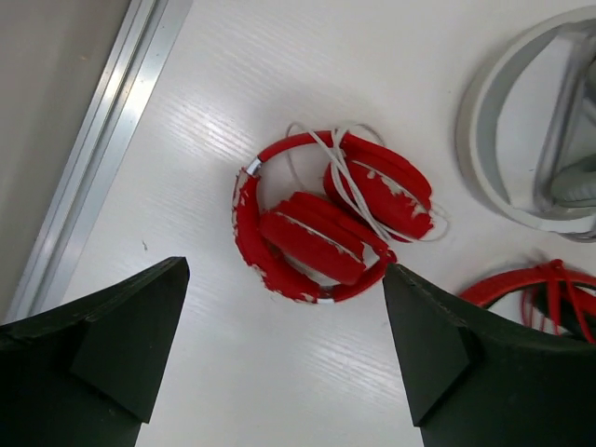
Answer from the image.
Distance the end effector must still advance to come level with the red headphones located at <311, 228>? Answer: Approx. 3.5in
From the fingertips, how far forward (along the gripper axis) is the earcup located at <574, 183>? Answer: Approx. 5.5in
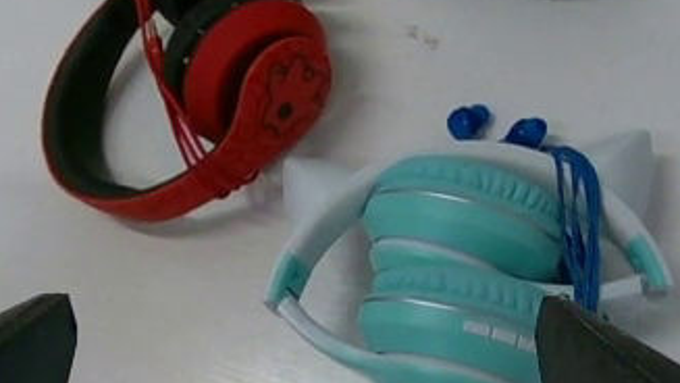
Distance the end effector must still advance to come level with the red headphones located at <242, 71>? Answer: Approx. 9.1in
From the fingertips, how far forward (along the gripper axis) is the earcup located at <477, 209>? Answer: Approx. 5.1in
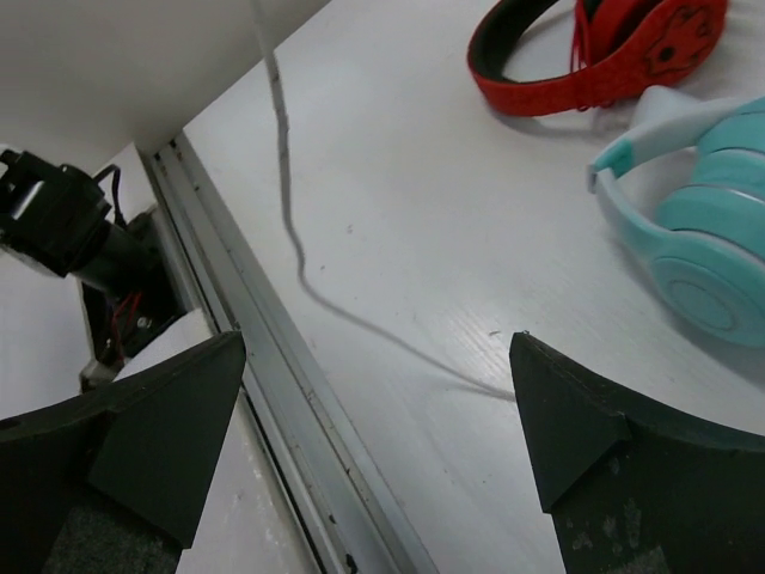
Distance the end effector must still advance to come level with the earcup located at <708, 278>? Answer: Approx. 1.9in
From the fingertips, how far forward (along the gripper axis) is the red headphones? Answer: Approx. 8.5in
